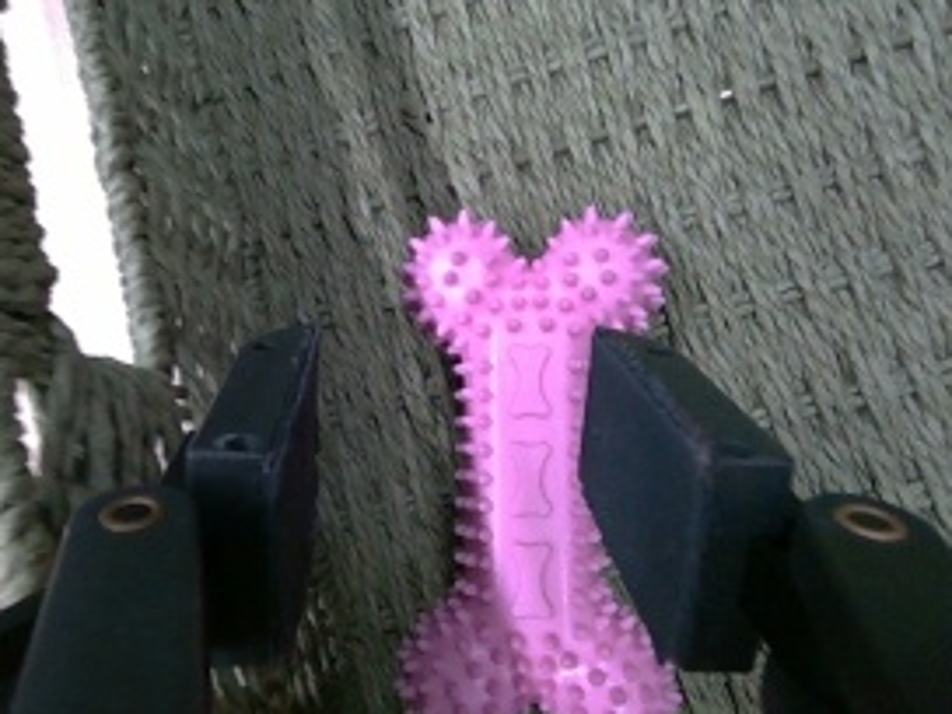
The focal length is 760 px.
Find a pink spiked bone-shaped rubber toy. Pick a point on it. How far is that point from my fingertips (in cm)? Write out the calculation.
Where the fingertips would meet: pixel (437, 373), depth ≈ 11.2 cm
Pink spiked bone-shaped rubber toy: pixel (530, 638), depth ≈ 14.8 cm
Ahead = object depth - fingertip depth = 14.8 - 11.2 = 3.6 cm
Right of the fingertips ≈ 2.1 cm
Down from the fingertips ≈ 5.4 cm
Total distance = √(ahead² + right² + down²) = √(3.6² + 2.1² + 5.4²) = 6.8 cm
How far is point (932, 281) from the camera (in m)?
0.17
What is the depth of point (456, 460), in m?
0.19
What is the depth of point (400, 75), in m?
0.20
